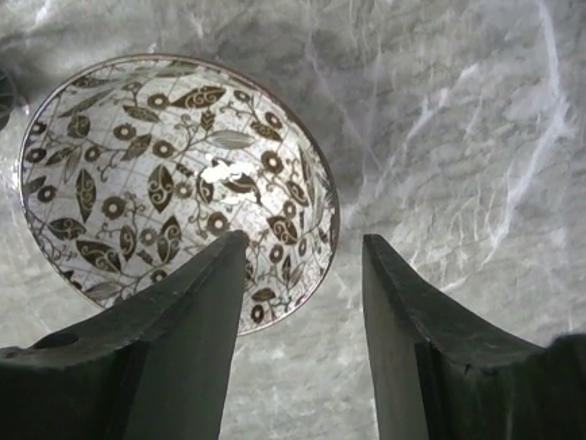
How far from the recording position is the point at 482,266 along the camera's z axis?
10.23 inches

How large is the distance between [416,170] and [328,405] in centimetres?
16.0

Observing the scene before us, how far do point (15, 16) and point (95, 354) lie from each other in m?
0.21

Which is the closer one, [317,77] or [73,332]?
[73,332]

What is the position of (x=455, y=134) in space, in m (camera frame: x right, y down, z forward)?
(0.071, -0.037, 0.227)

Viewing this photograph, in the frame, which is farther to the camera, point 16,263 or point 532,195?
point 16,263

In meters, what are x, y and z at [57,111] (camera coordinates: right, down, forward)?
(-0.081, -0.038, 0.184)

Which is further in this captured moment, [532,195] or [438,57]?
[532,195]

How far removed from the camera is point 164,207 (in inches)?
9.61

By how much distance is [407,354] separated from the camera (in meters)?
0.07

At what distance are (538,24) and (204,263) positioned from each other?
16.7 cm

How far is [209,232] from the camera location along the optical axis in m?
0.25

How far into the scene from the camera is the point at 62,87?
174mm

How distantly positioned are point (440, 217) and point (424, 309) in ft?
0.55

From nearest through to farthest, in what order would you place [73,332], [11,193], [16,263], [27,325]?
[73,332], [11,193], [16,263], [27,325]

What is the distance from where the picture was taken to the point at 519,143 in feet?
0.74

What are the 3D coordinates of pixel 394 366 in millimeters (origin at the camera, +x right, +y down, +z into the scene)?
(16, 22, 82)

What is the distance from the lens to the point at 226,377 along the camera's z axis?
0.423 feet

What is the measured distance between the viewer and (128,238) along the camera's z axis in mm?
238

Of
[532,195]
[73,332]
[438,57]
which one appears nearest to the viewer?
[73,332]

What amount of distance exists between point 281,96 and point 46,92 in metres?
0.11

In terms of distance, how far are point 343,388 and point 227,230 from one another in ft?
0.42

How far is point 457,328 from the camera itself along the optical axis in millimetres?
81
